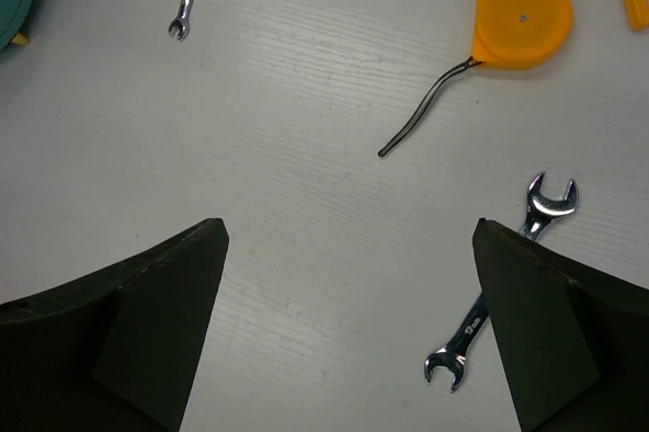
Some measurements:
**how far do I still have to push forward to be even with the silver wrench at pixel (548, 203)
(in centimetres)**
roughly 7.2 centimetres

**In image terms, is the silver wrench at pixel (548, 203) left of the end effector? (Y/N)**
N

